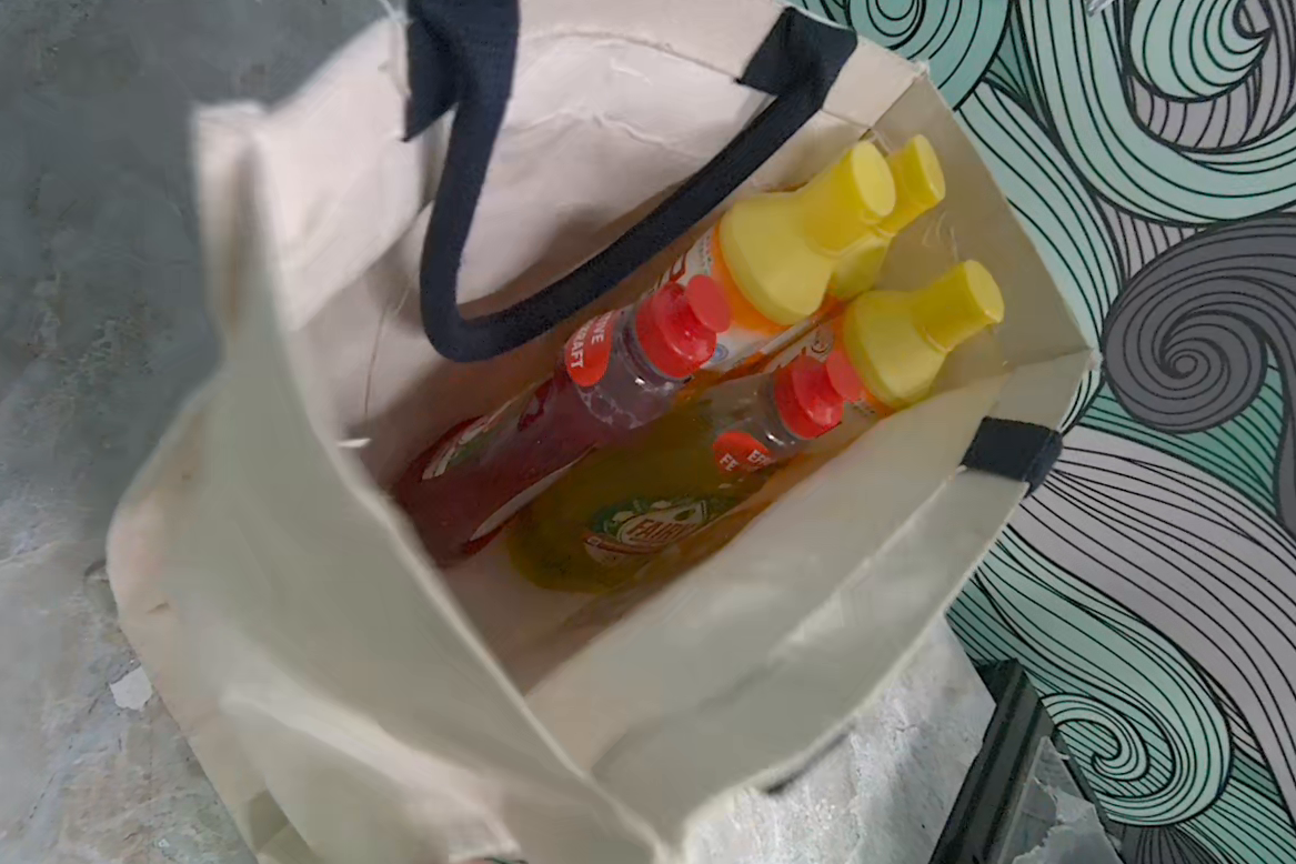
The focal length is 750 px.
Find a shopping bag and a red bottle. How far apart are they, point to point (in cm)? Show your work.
Shopping bag: pixel (446, 124), depth ≈ 18.6 cm
Red bottle: pixel (631, 355), depth ≈ 27.3 cm
Gap in the image plane ≈ 6.3 cm
Depth gap = 27.3 - 18.6 = 8.7 cm
Straight-line distance = √(gap in the image plane² + depth gap²) = √(6.3² + 8.7²) = 10.7 cm
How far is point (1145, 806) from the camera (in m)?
0.707
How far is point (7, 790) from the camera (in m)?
0.273
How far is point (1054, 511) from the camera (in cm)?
64.7
